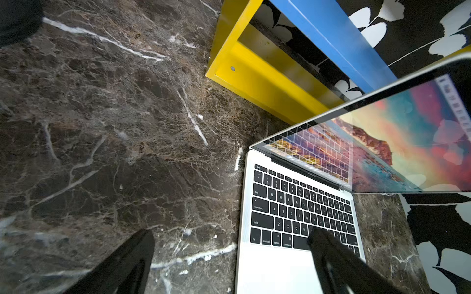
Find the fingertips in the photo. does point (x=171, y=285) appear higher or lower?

lower

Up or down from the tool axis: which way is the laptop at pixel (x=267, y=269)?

down

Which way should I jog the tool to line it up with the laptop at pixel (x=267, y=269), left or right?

right

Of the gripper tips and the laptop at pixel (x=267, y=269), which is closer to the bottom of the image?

the laptop at pixel (x=267, y=269)

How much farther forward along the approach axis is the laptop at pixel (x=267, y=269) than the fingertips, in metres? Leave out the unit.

0.055

